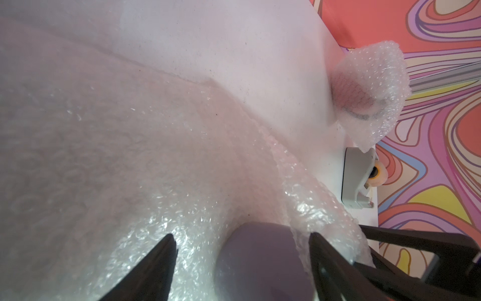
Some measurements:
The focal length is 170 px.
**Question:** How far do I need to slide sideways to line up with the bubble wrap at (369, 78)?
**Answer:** 20.7 cm to the right.

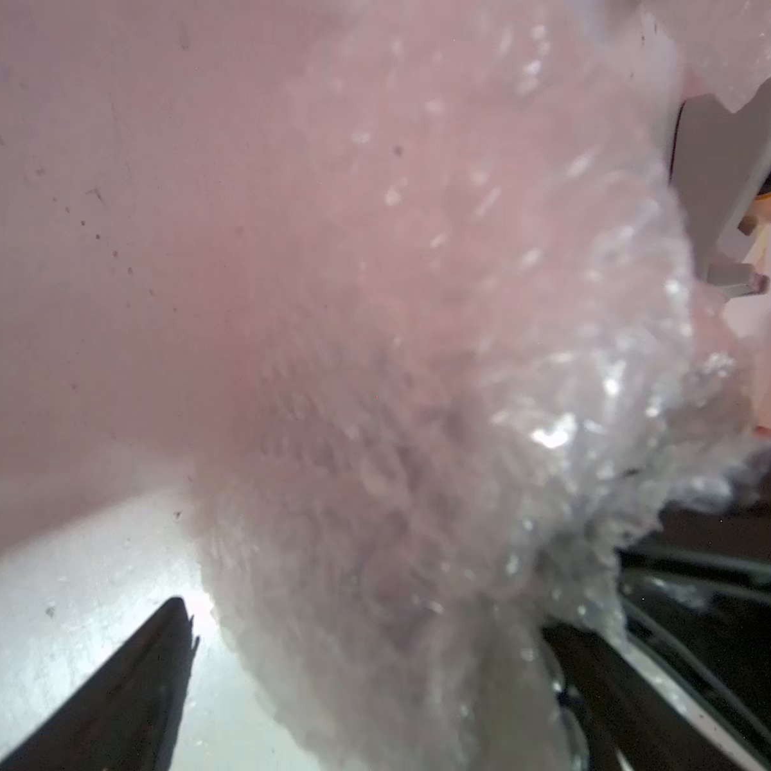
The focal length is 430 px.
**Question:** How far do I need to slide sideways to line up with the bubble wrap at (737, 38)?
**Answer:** 16.0 cm to the right.

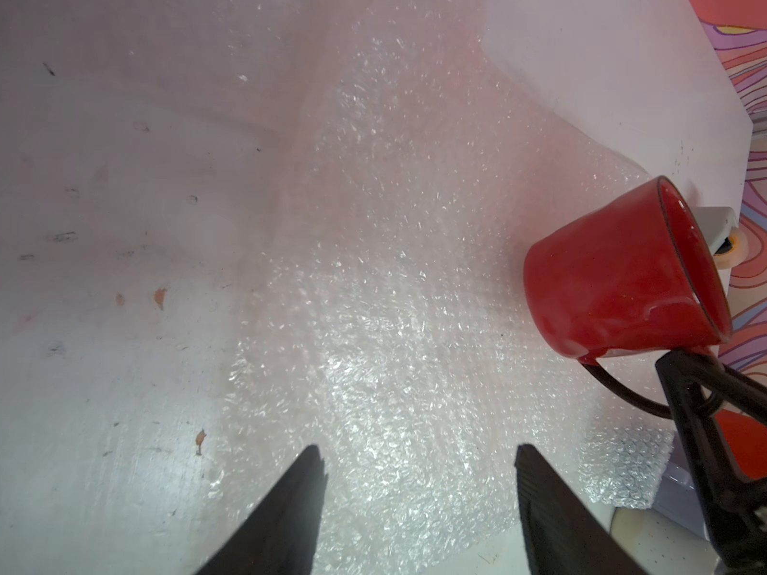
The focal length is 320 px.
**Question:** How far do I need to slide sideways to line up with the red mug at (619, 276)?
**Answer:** 10.8 cm to the right.

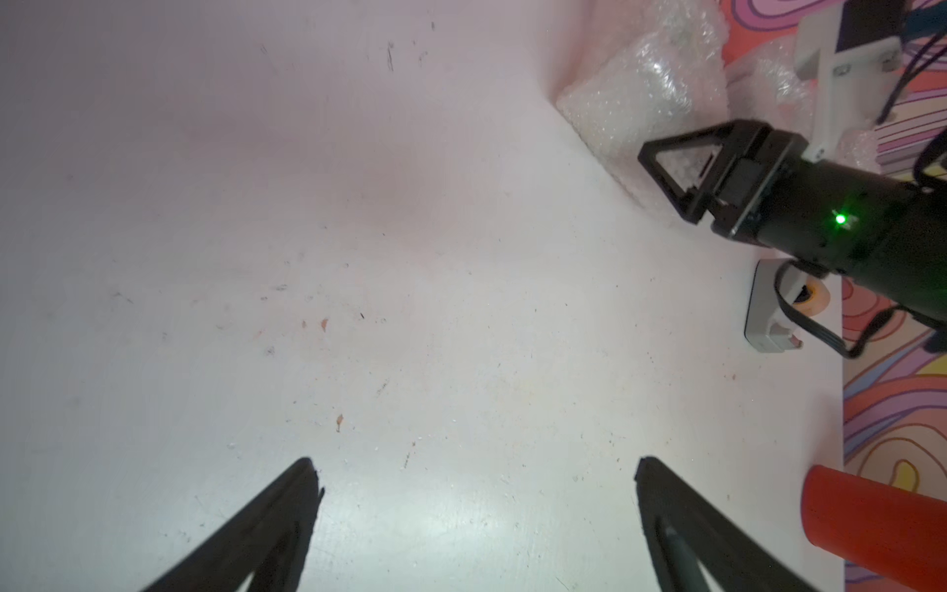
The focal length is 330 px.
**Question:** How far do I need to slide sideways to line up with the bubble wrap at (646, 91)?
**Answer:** 14.7 cm to the right.

